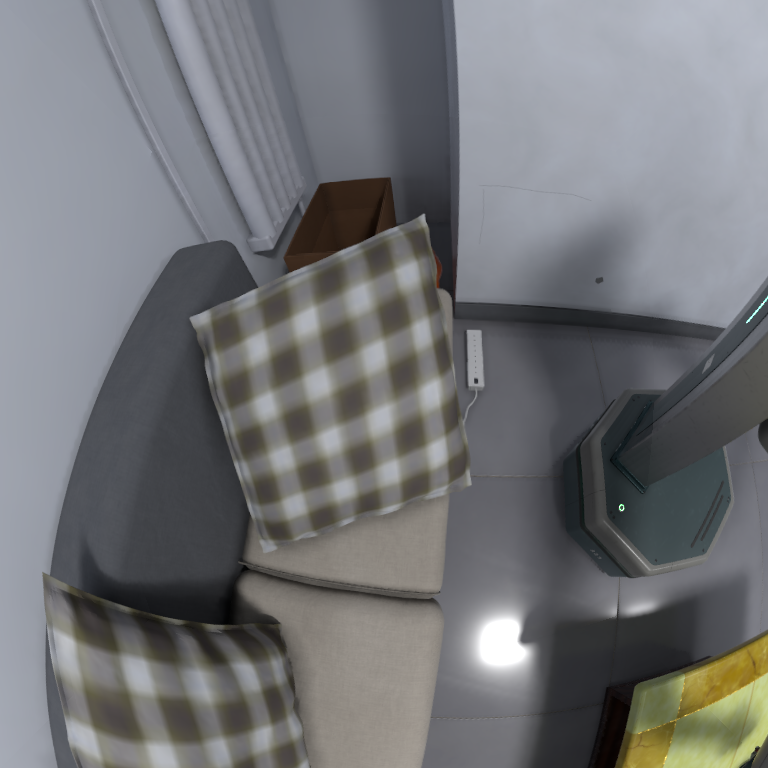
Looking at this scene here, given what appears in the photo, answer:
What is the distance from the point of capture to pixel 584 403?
1.108 metres

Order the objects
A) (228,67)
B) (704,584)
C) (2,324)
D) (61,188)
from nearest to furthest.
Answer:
(2,324) → (61,188) → (228,67) → (704,584)

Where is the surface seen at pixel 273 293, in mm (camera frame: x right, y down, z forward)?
(-190, -155, 555)

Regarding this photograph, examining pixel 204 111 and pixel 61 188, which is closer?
pixel 61 188

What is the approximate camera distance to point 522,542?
0.918 m

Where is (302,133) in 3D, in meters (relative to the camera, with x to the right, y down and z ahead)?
(-0.378, -1.161, 1.268)

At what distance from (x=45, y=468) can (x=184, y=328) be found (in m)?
0.363

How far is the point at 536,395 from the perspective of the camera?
1151 millimetres

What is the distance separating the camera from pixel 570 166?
715mm

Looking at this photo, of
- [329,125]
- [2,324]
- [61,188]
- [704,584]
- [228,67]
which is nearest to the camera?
[2,324]

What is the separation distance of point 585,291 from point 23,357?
5.172 feet

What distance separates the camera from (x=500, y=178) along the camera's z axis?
0.802m

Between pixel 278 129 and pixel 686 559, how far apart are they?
180.6 cm

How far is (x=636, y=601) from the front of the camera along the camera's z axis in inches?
29.12

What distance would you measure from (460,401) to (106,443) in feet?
3.420

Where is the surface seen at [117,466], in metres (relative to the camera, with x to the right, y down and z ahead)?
(-0.395, 0.122, 0.392)

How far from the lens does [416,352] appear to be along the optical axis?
1.939 ft

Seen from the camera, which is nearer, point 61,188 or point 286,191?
point 61,188

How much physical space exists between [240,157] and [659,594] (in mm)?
1851

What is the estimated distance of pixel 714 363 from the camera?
434 millimetres

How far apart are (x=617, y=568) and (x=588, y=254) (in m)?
0.991

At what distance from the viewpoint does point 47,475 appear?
0.366 meters

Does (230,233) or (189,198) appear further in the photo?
(230,233)
